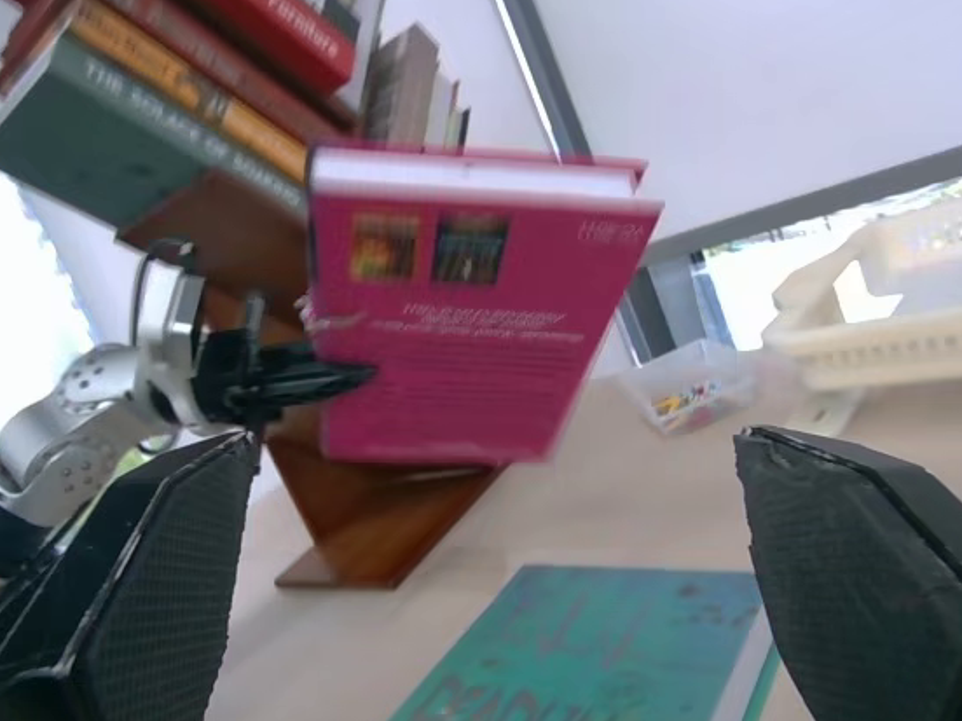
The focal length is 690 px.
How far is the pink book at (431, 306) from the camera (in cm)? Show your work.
Actual size: about 16.8 cm
Opposite edges: (309, 301), (612, 315)
Size in the image = sqrt((612 - 309)^2 + (315 - 301)^2) = 303 px
Distance = focal length * actual size / size in the image = 690 * 16.8 / 303 = 38.3 cm
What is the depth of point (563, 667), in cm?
35.6
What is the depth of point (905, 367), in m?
0.410
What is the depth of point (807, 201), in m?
0.743
